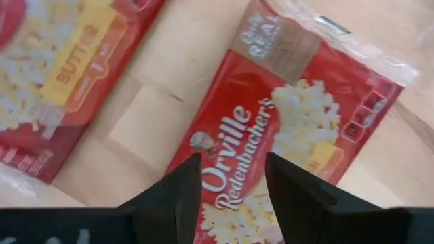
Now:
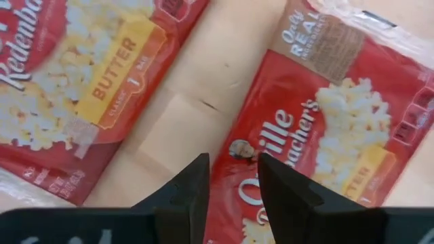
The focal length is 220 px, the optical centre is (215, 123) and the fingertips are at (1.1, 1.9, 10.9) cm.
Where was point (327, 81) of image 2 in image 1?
[283, 81]
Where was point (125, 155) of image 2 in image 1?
[93, 138]
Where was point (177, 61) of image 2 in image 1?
[140, 50]
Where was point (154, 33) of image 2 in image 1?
[115, 21]
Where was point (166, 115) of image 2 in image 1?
[133, 103]
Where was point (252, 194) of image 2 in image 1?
[212, 181]
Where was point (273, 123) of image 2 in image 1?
[232, 118]
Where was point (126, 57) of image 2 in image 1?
[89, 43]
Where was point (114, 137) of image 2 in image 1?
[80, 120]
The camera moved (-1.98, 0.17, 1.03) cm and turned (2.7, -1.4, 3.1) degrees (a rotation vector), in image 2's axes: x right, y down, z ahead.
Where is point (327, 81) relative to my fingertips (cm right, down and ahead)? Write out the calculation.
Same point in image 1: (283, 81)
Lens distortion: small
With the camera's turn undone = (283, 81) rotated by (-2.7, 1.4, -3.1) degrees = (286, 88)
Shift in x = 286 - 327 = -41 px
Pixels from centre = 286 - 215 = 71 px
Depth = (focal length · move right - pixels from centre · move ahead) / shift = (220 · (-1.98) - 71 · 1.03) / (-41) = (-435.6 - 73.13) / (-41) = -508.73 / (-41) = 12.4 cm
Right of the camera = (x - centre x) · depth / focal length = (327 - 215) · 12.4 / 220 = 6.3 cm
Down from the camera = (y - centre y) · depth / focal length = (81 - 123) · 12.4 / 220 = -2.4 cm
From the fingertips = (right, down, depth) - fingertips = (6.3, -2.4, 12.4) - (1.1, 1.9, 10.9) = (5.2, -4.3, 1.5) cm
Between the fingers? no
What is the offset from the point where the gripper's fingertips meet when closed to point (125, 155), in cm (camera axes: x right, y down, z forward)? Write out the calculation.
Same point in image 1: (93, 138)
Lens distortion: small
With the camera's turn undone = (93, 138) rotated by (-2.7, 1.4, -3.1) degrees = (101, 155)
Shift in x = 101 - 125 = -24 px
Pixels from centre = 101 - 215 = -114 px
Depth = (focal length · move right - pixels from centre · move ahead) / shift = (220 · (-1.98) - (-114) · 1.03) / (-24) = (-435.6 - (-117.42)) / (-24) = -318.18 / (-24) = 13.3 cm
Right of the camera = (x - centre x) · depth / focal length = (125 - 215) · 13.3 / 220 = -5.4 cm
Down from the camera = (y - centre y) · depth / focal length = (155 - 123) · 13.3 / 220 = 1.9 cm
From the fingertips = (right, down, depth) - fingertips = (-5.4, 1.9, 13.3) - (1.1, 1.9, 10.9) = (-6.5, 0.0, 2.4) cm
Between the fingers? no
